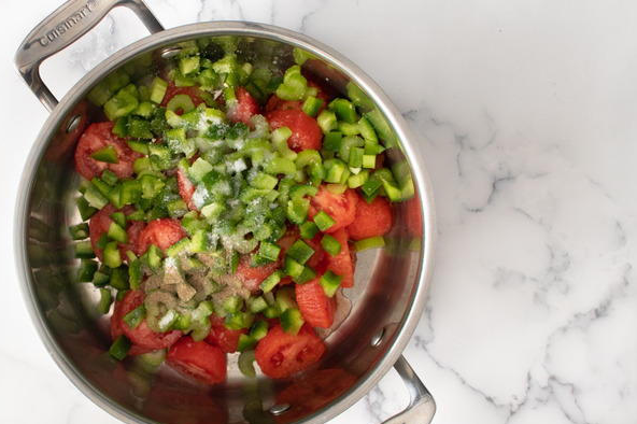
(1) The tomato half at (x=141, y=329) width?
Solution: Something like 4.3 cm.
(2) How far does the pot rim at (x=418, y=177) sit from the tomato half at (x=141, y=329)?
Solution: approx 19.6 cm
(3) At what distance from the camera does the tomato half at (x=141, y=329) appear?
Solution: Its depth is about 45.8 cm.
